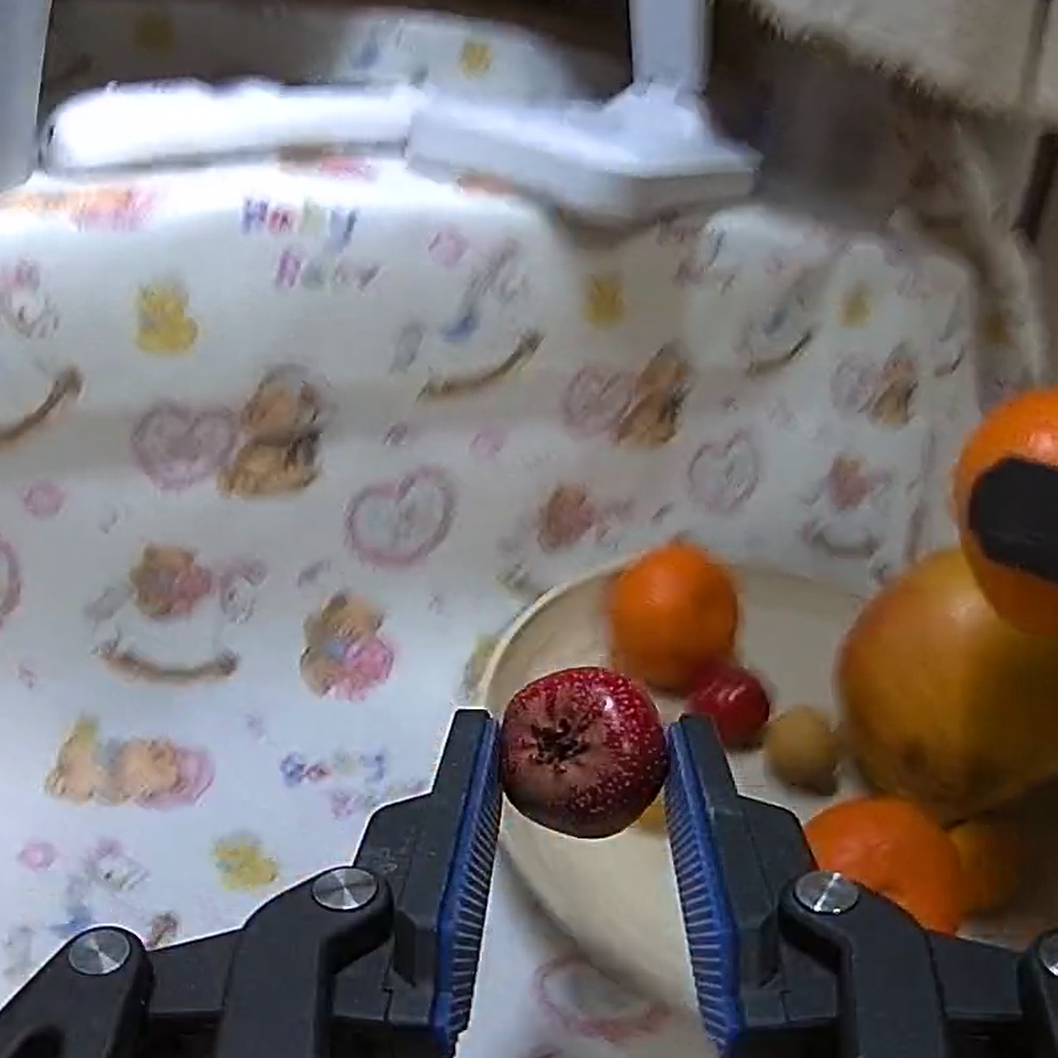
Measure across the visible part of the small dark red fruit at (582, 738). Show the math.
Physical size ≈ 2.6 cm
Edge pixels: (578, 667), (588, 837)
Size in the image = √((588 − 578)² + (837 − 667)²) = 170 px
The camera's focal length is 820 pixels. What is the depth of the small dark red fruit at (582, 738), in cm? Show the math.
Depth = focal length × physical size / size in the image = 820 × 2.6 / 170 = 12.5 cm
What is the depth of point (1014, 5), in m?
0.217
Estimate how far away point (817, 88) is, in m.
0.295
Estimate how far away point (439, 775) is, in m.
0.103
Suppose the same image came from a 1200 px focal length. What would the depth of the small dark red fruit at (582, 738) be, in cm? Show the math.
Depth = focal length × physical size / size in the image = 1200 × 2.6 / 170 = 18.4 cm
